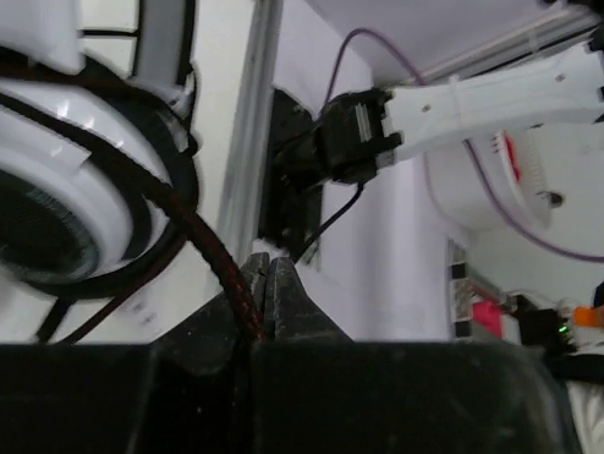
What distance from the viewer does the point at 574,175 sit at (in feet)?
7.090

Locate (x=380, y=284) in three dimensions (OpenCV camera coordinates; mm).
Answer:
(113, 82, 696)

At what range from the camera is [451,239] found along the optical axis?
0.940 m

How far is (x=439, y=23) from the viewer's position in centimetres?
73.0

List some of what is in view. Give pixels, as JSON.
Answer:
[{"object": "cable", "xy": [199, 245]}]

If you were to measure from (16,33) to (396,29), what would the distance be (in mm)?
695

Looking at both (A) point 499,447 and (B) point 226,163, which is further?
(B) point 226,163

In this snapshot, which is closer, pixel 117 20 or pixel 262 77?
pixel 117 20

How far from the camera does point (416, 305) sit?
2.515 feet

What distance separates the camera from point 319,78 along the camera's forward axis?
2.247 ft

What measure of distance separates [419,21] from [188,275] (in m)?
0.545

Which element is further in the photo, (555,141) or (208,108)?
(555,141)

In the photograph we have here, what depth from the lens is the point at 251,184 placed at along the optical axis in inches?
20.79

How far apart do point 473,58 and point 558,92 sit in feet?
1.224

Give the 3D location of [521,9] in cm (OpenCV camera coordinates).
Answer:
(32.1, -31.9, 69.7)

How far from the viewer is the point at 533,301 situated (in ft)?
3.593

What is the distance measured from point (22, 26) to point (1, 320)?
234 millimetres

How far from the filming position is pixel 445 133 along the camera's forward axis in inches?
18.29
